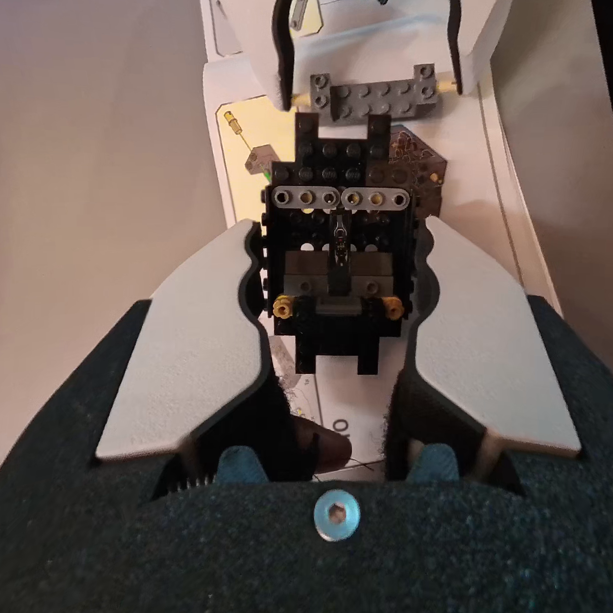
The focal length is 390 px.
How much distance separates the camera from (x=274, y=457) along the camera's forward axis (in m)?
0.105

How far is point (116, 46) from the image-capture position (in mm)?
192

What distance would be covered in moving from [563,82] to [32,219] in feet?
0.853

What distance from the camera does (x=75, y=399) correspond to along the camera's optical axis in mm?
77

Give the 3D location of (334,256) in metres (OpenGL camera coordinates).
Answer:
(0.011, 0.020, -0.138)

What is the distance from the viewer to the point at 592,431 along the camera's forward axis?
0.206ft

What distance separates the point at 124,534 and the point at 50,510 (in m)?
0.015

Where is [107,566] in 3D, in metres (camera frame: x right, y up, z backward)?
(-0.023, -0.030, -0.054)

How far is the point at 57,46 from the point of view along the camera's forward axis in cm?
19.9

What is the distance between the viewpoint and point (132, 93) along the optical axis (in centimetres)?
19.0

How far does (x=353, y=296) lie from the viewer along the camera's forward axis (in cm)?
14.1

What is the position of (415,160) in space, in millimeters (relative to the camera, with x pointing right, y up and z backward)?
(49, 65, -158)

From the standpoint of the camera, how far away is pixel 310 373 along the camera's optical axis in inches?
6.65

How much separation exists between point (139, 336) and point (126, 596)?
48 millimetres

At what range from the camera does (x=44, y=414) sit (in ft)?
0.245

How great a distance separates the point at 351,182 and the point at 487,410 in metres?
0.090

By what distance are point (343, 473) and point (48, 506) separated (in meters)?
0.121
